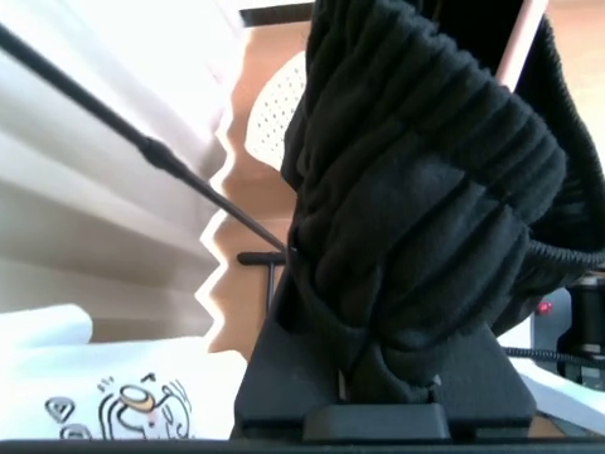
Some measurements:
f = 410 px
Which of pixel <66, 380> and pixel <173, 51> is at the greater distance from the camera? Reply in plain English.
Pixel <173, 51>, it's more distant.
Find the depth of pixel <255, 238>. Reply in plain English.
The camera is 54.4in from pixel <255, 238>.
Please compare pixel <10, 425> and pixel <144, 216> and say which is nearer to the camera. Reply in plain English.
The nearer one is pixel <10, 425>.
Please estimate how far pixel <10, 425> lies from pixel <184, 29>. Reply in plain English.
Approximately 43.0in.
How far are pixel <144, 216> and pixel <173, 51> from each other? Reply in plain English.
Close to 18.5in.
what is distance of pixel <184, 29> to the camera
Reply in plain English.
Pixel <184, 29> sits about 47.1in away.
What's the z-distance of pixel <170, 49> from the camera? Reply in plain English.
Pixel <170, 49> sits about 44.6in away.
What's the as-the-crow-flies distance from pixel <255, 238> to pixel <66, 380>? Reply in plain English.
They're about 34.7in apart.
